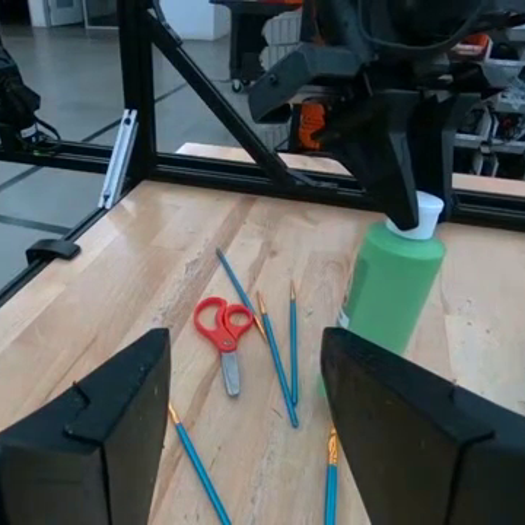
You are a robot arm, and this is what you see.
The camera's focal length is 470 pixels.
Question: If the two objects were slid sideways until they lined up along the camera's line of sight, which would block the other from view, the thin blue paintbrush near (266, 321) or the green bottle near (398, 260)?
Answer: the green bottle

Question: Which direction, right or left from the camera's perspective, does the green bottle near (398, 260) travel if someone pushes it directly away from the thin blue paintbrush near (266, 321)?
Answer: right

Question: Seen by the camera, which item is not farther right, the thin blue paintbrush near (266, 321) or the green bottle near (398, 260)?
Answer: the thin blue paintbrush

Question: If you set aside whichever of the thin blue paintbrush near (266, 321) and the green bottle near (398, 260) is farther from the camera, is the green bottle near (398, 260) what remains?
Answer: yes

